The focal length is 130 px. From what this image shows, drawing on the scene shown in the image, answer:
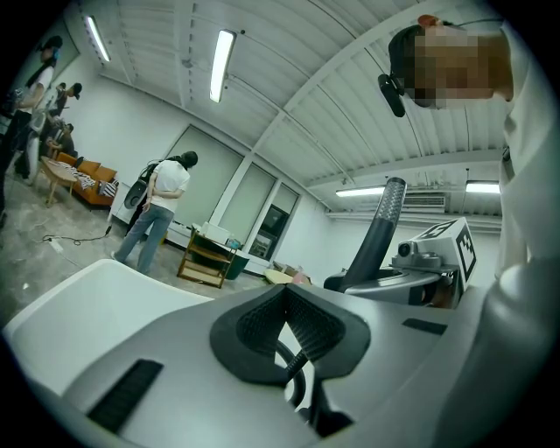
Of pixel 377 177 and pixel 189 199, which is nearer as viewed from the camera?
pixel 377 177

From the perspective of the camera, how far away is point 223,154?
2.703 meters

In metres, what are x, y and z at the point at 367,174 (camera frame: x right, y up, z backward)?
(1.473, 0.820, -1.973)

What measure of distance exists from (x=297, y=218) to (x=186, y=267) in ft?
9.346

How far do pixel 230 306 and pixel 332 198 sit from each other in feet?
12.955

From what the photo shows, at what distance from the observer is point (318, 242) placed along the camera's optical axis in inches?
158.91

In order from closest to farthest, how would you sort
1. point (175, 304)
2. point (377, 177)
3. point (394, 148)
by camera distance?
point (175, 304) < point (394, 148) < point (377, 177)

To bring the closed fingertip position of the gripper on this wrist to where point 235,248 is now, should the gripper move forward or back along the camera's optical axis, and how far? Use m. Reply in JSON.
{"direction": "forward", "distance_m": 1.769}

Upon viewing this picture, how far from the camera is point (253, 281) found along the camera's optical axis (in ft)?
8.980

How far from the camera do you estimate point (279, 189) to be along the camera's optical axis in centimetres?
346.4

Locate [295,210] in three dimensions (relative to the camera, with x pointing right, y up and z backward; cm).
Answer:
(38.4, 32.4, -363.0)

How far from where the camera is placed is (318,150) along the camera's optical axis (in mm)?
2233

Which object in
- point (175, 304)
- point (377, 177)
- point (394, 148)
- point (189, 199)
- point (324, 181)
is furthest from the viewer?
point (324, 181)

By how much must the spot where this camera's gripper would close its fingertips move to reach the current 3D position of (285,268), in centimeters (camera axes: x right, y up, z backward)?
(8.3, -94.2, -264.4)

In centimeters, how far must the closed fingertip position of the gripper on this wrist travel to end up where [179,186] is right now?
158.7

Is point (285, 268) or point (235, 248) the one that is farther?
point (285, 268)

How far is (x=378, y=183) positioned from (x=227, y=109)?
10.665 feet

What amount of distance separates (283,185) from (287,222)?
1.014 meters

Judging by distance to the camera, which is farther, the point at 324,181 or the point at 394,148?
the point at 324,181

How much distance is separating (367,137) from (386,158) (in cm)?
48.4

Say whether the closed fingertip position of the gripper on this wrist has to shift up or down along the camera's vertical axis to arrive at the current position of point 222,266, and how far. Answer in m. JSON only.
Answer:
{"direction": "down", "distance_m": 0.709}

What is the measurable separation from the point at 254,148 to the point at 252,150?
0.088 meters

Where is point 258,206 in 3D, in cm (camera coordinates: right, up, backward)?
(-56.3, 39.6, -320.8)

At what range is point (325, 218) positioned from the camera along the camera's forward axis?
417.9 cm

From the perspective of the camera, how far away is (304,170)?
3.022 m

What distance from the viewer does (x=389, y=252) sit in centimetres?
254.2

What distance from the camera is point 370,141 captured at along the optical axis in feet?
4.987
